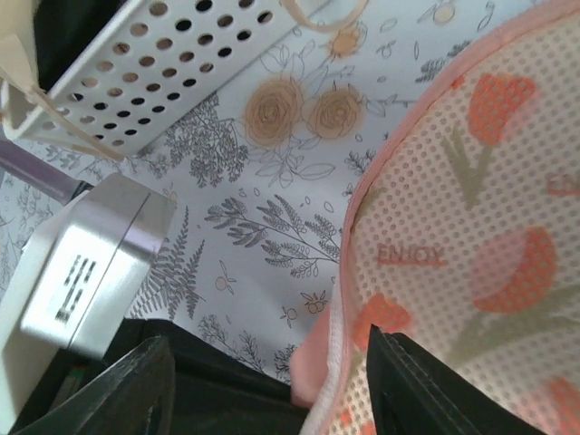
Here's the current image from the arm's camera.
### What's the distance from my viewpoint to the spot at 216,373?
~0.148 meters

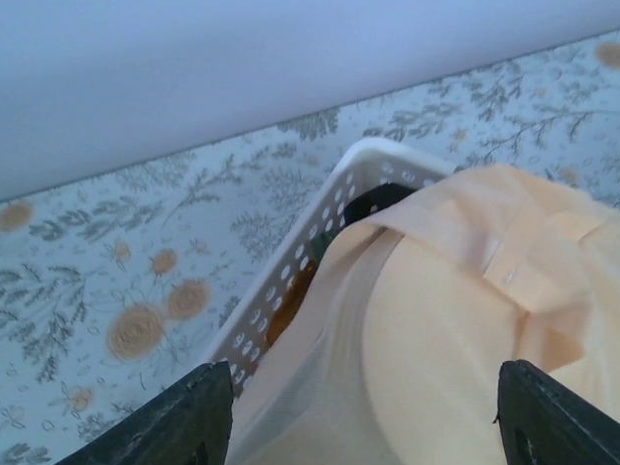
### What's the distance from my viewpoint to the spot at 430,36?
~0.361 meters

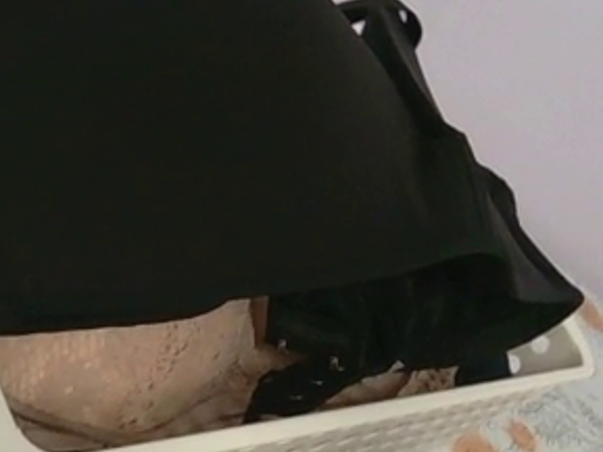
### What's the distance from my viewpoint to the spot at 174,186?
~0.230 meters

